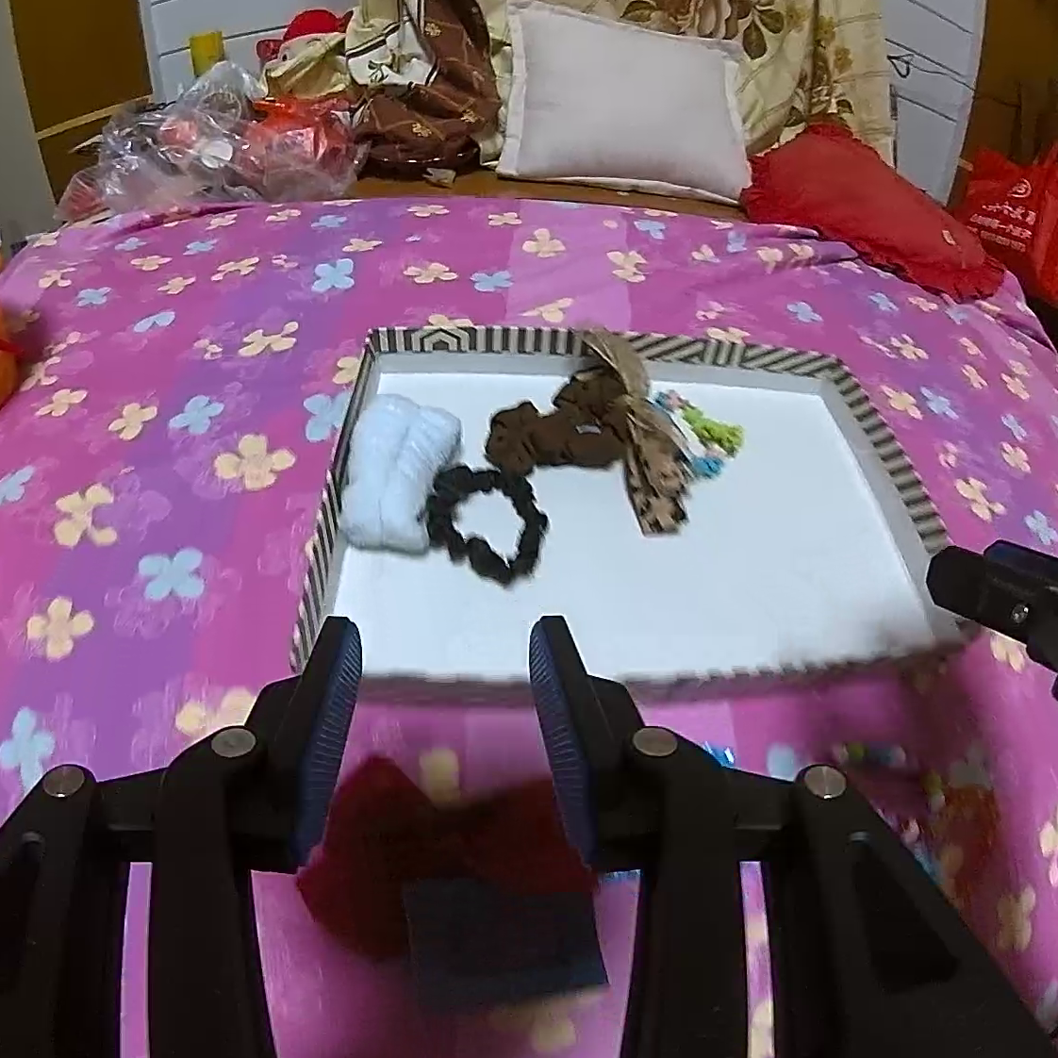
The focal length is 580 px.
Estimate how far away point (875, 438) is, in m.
0.296
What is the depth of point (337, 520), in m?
0.267
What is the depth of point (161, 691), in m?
0.230
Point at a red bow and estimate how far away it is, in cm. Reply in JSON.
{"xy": [387, 840], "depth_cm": 17.6}
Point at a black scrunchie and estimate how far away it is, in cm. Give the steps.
Pixel: (454, 483)
Opposite edges: (425, 506), (543, 539)
Span in pixels = √((543 - 425)² + (539 - 506)²) = 123 px
Real span ≈ 5.8 cm
Distance = focal length · real span / span in pixels = 580 · 5.8 / 123 = 27.3 cm
